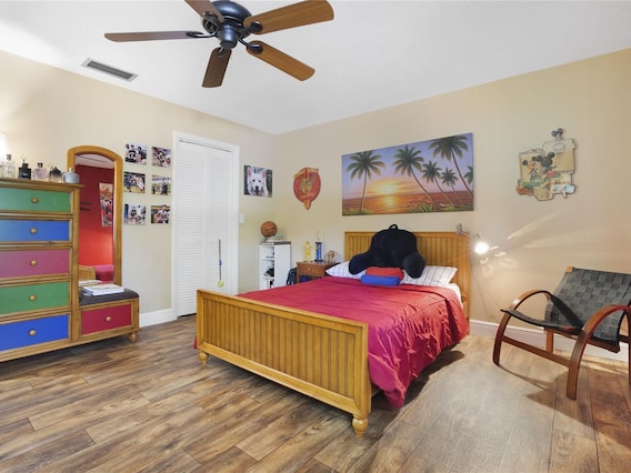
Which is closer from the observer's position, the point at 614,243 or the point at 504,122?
the point at 614,243

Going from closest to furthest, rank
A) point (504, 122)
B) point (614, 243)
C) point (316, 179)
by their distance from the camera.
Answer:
point (614, 243) → point (504, 122) → point (316, 179)

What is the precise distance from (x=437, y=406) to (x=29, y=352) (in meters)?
3.16

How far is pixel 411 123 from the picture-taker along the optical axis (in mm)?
3982

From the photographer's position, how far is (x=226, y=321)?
2690mm

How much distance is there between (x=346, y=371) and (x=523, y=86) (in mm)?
3259

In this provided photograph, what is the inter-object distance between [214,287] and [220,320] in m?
2.02

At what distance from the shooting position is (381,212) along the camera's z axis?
421 centimetres

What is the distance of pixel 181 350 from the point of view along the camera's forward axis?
312 centimetres

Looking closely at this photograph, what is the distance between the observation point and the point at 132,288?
3771 millimetres

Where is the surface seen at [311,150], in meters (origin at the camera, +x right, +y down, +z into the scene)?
(-0.06, -1.29, 4.96)

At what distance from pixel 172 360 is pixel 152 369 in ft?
0.67

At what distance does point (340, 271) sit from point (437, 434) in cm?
229

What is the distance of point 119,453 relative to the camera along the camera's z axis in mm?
1684

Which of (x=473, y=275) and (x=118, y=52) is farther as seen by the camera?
(x=473, y=275)

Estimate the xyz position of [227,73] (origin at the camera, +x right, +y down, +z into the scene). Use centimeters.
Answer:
(-88, -162, 330)

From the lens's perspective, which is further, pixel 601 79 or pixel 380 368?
pixel 601 79

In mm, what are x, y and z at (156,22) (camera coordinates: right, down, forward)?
(-1208, -1621, 2512)

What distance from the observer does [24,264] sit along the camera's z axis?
2692mm

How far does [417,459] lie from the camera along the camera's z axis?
5.37 ft

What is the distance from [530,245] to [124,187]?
431 cm

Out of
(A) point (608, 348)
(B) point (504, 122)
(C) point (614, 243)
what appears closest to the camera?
(A) point (608, 348)

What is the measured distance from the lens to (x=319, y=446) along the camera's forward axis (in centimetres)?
174
